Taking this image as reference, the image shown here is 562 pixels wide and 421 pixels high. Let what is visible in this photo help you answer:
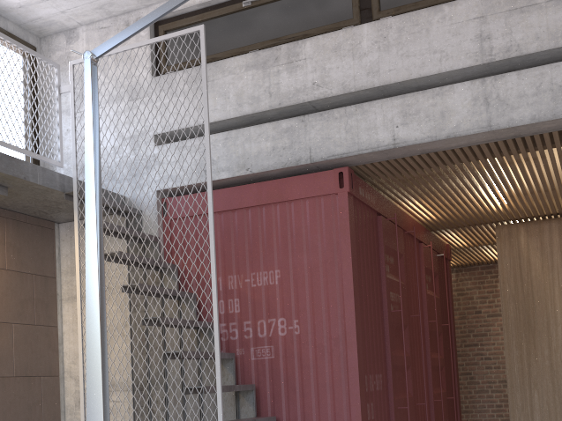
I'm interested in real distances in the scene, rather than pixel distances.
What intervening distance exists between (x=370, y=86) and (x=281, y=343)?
2.36 meters

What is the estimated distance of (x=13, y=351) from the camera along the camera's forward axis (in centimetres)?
700

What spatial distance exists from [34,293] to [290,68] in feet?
10.6

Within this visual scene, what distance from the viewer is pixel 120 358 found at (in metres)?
7.41

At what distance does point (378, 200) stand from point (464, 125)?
156 cm

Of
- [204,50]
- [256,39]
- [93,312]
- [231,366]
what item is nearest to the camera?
[93,312]

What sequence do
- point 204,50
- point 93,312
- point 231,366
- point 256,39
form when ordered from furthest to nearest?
point 256,39
point 231,366
point 204,50
point 93,312

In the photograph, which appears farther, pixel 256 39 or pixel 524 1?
pixel 256 39

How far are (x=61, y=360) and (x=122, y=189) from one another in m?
1.84

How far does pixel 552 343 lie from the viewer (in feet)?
31.5

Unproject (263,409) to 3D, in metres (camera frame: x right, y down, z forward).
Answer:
(-0.15, 1.80, 6.86)

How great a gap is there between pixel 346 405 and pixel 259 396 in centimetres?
82

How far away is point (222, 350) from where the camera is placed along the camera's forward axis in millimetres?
7128

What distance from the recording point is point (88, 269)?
3088 mm

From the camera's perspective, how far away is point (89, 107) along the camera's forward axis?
3.23m

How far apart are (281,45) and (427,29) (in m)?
1.31

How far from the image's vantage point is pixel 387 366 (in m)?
7.55

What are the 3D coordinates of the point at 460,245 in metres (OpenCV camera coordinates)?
(2.68, 0.54, 11.84)

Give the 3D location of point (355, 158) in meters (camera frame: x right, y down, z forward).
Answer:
(0.64, -0.44, 6.95)

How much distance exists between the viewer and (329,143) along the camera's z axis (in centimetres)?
697

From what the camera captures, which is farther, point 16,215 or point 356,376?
point 16,215

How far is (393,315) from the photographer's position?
7835 mm
